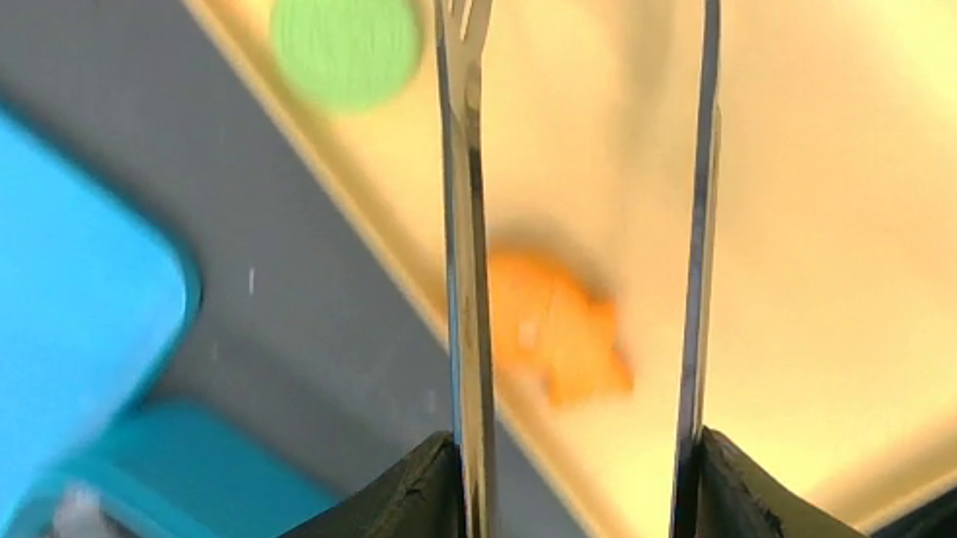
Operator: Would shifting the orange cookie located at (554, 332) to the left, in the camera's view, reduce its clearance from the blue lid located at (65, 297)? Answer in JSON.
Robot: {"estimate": "yes"}
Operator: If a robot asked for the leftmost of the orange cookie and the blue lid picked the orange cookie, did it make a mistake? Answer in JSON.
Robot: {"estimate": "yes"}
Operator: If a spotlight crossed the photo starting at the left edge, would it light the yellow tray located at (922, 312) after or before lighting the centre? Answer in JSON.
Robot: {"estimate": "after"}
